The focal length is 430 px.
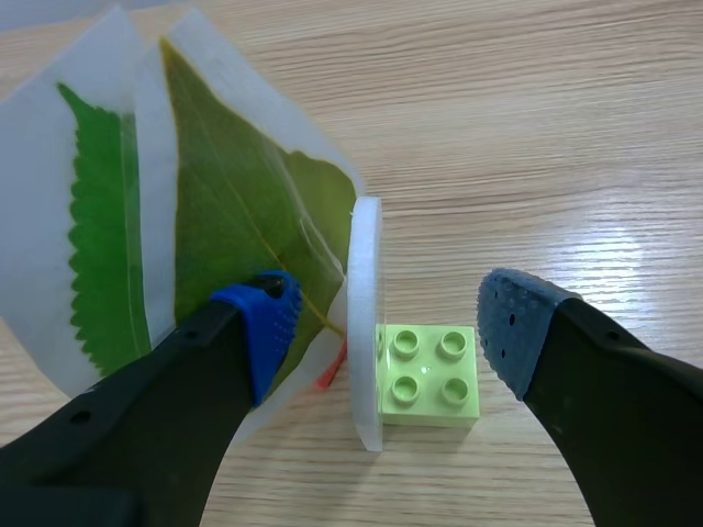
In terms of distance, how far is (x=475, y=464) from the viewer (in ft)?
0.49

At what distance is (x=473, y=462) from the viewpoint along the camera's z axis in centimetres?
15.0

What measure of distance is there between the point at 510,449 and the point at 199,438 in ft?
0.35

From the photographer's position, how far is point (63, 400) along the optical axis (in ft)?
0.62

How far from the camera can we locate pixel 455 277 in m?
0.18

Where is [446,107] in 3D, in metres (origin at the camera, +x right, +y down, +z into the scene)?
(0.050, -0.091, 0.236)

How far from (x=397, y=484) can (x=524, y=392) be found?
6.4 centimetres

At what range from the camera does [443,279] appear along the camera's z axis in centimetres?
18.6

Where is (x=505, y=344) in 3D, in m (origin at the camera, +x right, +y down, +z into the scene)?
(0.042, 0.020, 0.121)

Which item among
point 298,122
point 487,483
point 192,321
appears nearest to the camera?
point 192,321

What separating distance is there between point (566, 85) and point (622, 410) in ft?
0.67

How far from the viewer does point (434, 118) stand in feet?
0.77

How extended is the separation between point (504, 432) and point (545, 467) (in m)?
0.02

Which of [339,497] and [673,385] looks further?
[339,497]

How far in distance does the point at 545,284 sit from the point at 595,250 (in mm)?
85

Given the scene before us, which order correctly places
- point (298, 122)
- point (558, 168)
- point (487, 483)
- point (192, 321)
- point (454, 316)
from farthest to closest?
1. point (298, 122)
2. point (558, 168)
3. point (454, 316)
4. point (487, 483)
5. point (192, 321)

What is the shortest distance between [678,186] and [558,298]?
13.4 cm

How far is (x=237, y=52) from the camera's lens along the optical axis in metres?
0.30

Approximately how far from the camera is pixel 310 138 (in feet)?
0.80

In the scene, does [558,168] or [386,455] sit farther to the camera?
[558,168]

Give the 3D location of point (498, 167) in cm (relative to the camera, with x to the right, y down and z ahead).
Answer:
(7.0, -5.2, 21.0)

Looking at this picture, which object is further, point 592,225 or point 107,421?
point 592,225

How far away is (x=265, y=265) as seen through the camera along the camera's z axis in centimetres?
11.9
